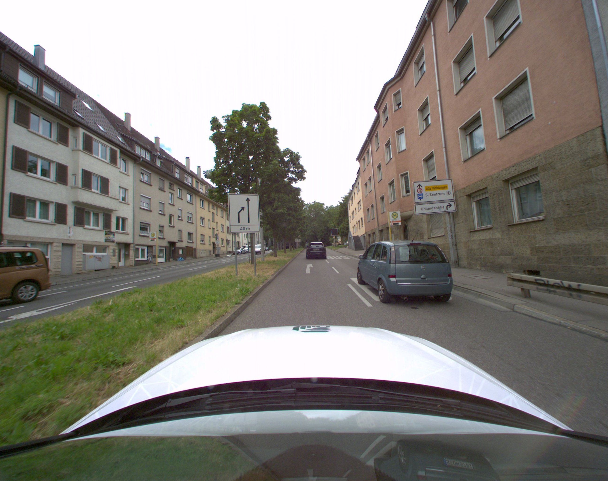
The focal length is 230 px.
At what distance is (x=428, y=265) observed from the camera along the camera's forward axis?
4.92 meters

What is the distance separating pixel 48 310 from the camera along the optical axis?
19.0 feet

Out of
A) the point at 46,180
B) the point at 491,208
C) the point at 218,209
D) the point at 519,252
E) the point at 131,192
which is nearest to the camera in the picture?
the point at 519,252

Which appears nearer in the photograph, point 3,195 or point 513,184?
point 513,184

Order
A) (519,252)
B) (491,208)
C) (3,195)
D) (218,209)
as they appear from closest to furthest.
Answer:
(519,252) → (491,208) → (3,195) → (218,209)

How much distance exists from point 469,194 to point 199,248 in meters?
36.8

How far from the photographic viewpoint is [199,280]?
330 inches

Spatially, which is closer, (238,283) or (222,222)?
(238,283)

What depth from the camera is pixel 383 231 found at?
68.7 feet

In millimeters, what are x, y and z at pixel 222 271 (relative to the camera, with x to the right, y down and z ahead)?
(-4368, 1629, 11618)

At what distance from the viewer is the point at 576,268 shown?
588 cm

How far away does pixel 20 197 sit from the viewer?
14.3m

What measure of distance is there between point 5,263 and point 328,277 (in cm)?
1068

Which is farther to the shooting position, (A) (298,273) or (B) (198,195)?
(B) (198,195)

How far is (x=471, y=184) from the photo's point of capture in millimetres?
9534

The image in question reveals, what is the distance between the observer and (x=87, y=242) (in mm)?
18398

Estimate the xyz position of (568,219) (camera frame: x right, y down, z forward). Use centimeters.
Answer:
(685, -52, 600)

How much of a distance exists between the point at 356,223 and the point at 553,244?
33.6 m

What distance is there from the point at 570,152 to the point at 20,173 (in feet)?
86.7

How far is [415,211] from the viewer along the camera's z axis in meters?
10.5

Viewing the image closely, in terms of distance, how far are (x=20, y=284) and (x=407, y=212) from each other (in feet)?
58.4

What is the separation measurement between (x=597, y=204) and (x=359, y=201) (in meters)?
30.4

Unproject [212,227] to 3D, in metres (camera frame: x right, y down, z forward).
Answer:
(-17.89, -2.04, 42.34)
